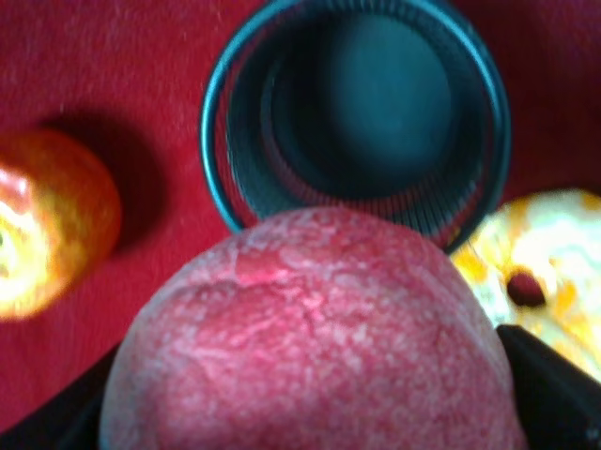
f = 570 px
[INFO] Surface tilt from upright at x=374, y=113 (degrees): 87
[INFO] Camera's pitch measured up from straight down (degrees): 19
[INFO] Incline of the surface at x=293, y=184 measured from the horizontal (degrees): 76
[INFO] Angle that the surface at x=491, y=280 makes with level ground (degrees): 34
